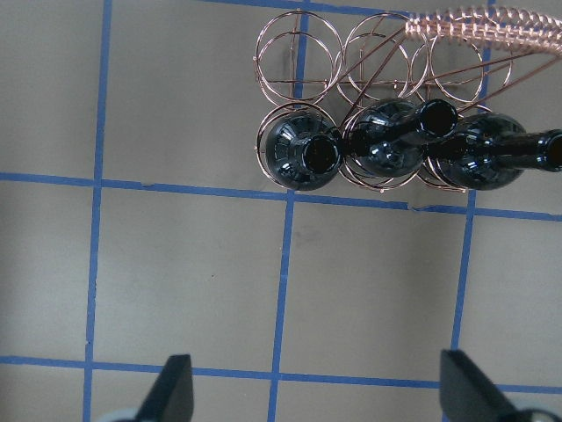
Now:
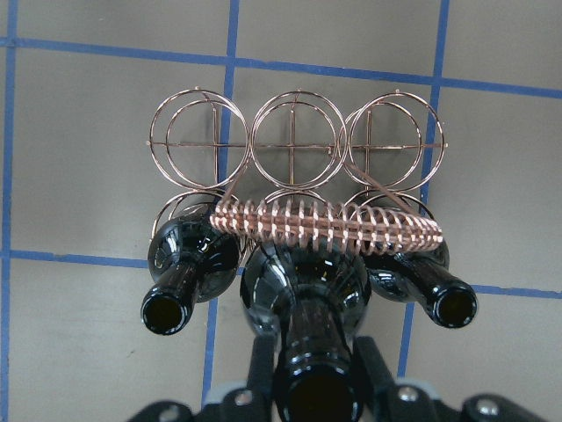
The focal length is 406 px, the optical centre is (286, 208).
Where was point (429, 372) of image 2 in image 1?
[486, 294]
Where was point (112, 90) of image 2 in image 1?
[199, 32]
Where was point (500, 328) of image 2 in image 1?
[550, 252]
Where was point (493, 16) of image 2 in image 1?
out of view
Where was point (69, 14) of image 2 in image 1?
out of view
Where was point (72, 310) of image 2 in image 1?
[158, 236]
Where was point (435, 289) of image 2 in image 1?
[542, 138]
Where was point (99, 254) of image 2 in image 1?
[184, 183]
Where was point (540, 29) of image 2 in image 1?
out of view
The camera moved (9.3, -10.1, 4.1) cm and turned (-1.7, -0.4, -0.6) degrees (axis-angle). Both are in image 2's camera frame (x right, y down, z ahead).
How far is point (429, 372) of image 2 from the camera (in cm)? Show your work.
Same point in image 1: (486, 294)
Lens distortion: small
Corrected for the turn = (486, 294) rotated by (1.7, 0.4, 0.6) degrees = (487, 284)
Shift in y = 284 - 372 = -88 px
Pixels from centre = 284 - 208 = 76 px
Depth = (focal length * move down - pixels from centre * move ahead) / shift = (406 * (-10.1) - 76 * 4.1) / (-88) = (-4100.6 - 311.6) / (-88) = -4412.2 / (-88) = 50.1 cm
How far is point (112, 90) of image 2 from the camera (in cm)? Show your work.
Same point in image 1: (199, 32)
Lens distortion: small
Corrected for the turn = (199, 32) rotated by (1.7, 0.4, 0.6) degrees = (203, 17)
Shift in x = 203 - 112 = 91 px
Pixels from centre = 203 - 286 = -83 px
Depth = (focal length * move right - pixels from centre * move ahead) / shift = (406 * 9.3 - (-83) * 4.1) / 91 = (3775.8 - (-340.3)) / 91 = 4116.1 / 91 = 45.2 cm
